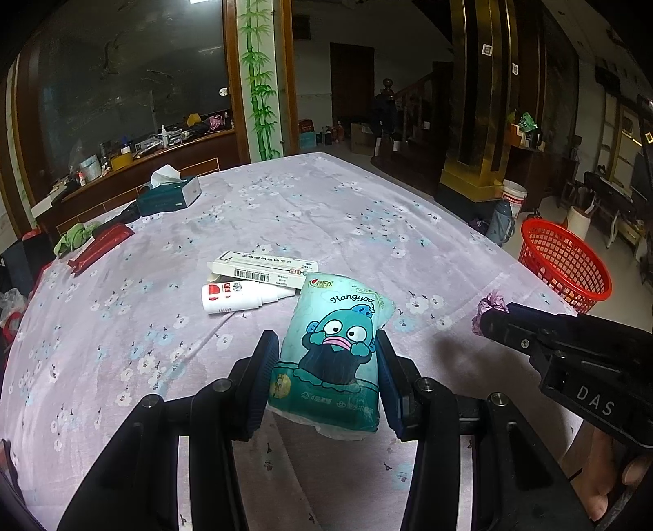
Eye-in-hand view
| deeper object, the spot at pixel <154, 433> vs the white medicine box | the white medicine box |
| teal tissue box position in the image | <169, 196> |
| the spot at pixel <535, 234> or the spot at pixel <184, 214> farther away | the spot at pixel <184, 214> |
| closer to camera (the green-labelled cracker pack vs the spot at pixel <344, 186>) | can't see any green-labelled cracker pack |
| the teal tissue pack @ <333, 355> → the spot at pixel <533, 286> length | 292 mm |
